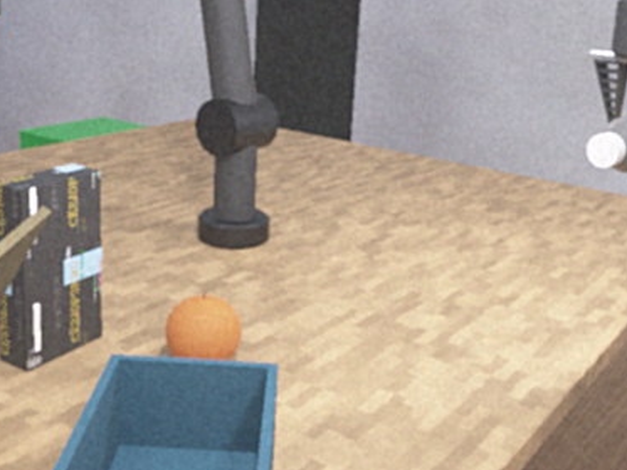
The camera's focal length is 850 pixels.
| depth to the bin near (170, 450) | 68.0 cm. |
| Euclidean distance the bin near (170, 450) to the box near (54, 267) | 21.9 cm. |
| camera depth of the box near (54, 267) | 78.9 cm. |
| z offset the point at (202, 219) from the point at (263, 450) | 59.9 cm. |
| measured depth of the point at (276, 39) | 279.3 cm. |
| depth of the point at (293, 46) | 276.1 cm. |
